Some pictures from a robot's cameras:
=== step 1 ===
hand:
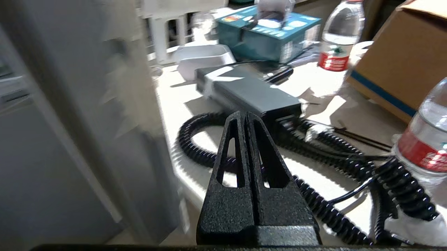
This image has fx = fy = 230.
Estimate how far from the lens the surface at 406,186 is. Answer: Around 9.1 inches
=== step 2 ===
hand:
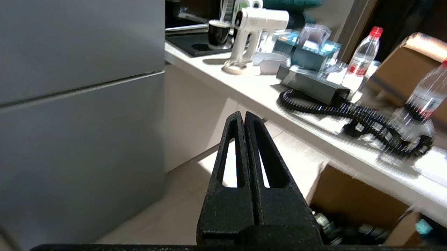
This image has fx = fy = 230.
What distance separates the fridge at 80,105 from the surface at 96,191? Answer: Around 14.3 inches
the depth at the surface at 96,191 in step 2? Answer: Around 32.0 inches
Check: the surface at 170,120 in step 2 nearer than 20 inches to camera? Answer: No
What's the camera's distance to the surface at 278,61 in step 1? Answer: Around 24.3 inches
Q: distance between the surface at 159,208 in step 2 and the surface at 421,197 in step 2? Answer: Around 40.1 inches
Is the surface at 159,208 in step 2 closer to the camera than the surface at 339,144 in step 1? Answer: No
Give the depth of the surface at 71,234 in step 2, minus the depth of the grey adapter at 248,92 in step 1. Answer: 16.6 inches
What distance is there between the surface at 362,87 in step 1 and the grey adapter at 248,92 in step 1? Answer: Around 9.9 inches
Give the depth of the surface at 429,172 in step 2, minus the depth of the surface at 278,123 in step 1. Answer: 3.5 inches
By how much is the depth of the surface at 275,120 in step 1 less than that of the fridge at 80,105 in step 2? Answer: 9.8 inches
